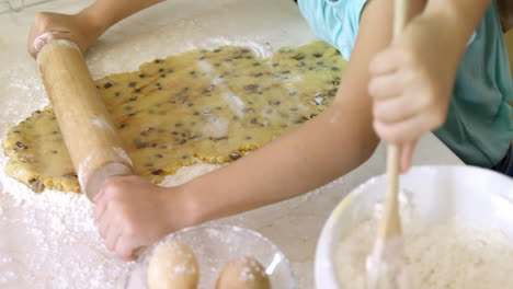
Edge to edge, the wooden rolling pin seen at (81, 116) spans 0.07 m.
